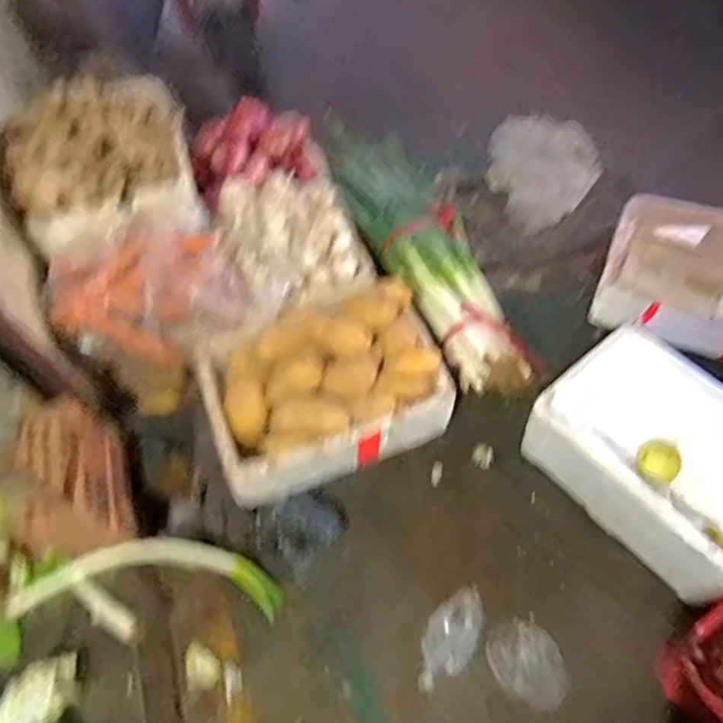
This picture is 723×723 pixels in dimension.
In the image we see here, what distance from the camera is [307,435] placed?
1027mm

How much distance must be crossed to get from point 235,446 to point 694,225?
118.1 centimetres

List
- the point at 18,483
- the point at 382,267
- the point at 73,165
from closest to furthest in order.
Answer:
the point at 18,483, the point at 73,165, the point at 382,267

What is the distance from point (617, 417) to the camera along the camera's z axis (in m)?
1.191

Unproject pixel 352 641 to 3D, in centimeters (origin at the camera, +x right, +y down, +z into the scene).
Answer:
(-1.7, 53.3, 105.9)

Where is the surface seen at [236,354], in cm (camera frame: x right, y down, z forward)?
(-24.1, -1.3, 110.4)

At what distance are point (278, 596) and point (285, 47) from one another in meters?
1.880

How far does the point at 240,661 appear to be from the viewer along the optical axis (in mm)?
1050

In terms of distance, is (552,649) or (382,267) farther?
(382,267)

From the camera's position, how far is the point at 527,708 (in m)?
0.940

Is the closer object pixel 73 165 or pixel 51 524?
pixel 51 524

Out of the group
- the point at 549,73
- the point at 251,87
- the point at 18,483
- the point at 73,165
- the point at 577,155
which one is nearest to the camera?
the point at 18,483

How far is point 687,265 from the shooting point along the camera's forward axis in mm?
1144

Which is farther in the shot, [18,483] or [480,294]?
[480,294]

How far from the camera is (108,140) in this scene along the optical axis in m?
1.136

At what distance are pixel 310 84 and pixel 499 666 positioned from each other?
6.780 feet

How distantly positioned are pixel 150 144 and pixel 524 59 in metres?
1.348

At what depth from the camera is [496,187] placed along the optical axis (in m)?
1.686

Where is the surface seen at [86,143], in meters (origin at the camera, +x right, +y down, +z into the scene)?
(-0.534, -0.422, 1.122)

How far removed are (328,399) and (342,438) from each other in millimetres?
79

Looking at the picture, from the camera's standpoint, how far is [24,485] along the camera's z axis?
929 millimetres

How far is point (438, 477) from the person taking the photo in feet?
3.959

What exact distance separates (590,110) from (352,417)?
1488 mm
